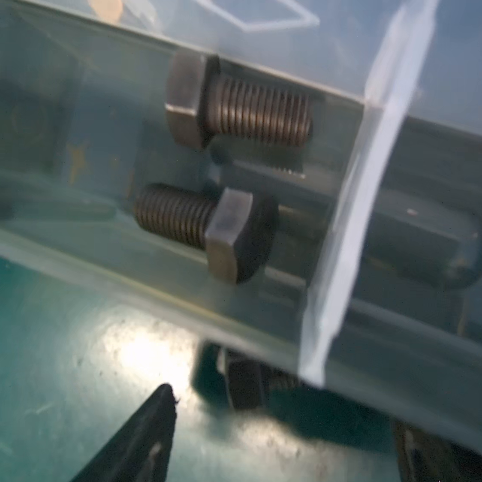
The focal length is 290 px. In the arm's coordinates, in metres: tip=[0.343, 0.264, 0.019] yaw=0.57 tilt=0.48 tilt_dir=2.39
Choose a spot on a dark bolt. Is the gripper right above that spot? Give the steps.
Dark bolt: at (247, 384)
Where the gripper would land: (286, 402)
Gap right in the picture: about -0.009 m
Gap up in the picture: about 0.015 m
Picture right, in the arm's axes = (cos(yaw), sin(yaw)) = (cos(0.57), sin(0.57)) = (0.842, 0.540)
Picture up, in the arm's axes = (-sin(yaw), cos(yaw)) = (-0.540, 0.842)
Move = gap right * picture right + gap up * picture up = -0.009 * (0.842, 0.540) + 0.015 * (-0.540, 0.842) = (-0.016, 0.008) m
Goal = tip + move = (0.343, 0.264) + (-0.016, 0.008) = (0.327, 0.272) m
Distance to move = sqrt((-0.016)^2 + 0.008^2) = 0.018 m
Lined up (within 0.02 m)? 0.018 < 0.02, so yes
